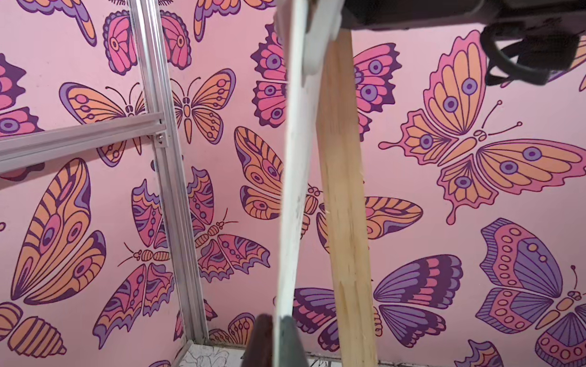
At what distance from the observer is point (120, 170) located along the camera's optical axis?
1.630ft

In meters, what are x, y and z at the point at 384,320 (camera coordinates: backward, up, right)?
(-0.592, -0.222, 0.159)

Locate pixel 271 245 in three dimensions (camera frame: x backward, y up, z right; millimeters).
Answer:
(-604, -105, -43)

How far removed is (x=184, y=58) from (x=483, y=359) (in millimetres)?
695

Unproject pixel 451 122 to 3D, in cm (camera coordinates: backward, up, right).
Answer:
(-47.4, 8.5, 23.1)

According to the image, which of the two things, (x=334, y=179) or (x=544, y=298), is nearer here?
(x=334, y=179)

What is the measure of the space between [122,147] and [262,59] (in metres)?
0.264

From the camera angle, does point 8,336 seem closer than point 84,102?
Yes

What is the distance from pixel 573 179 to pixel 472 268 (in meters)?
0.181

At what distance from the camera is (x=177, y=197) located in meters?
0.598

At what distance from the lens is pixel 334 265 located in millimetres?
238

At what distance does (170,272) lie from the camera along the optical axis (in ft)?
2.038

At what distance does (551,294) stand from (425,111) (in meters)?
0.320

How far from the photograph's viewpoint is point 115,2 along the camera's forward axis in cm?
47.4

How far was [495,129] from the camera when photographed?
464 millimetres

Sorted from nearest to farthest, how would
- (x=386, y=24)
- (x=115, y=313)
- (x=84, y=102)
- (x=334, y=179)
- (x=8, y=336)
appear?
1. (x=386, y=24)
2. (x=334, y=179)
3. (x=8, y=336)
4. (x=84, y=102)
5. (x=115, y=313)

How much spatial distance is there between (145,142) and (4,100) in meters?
0.224

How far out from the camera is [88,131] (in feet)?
1.295

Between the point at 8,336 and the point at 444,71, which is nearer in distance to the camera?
the point at 8,336

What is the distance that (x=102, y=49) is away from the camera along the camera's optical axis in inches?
17.98

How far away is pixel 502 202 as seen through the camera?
491 mm

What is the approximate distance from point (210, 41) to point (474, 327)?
62.4cm

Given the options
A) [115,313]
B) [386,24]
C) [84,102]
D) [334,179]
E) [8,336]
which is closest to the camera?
[386,24]
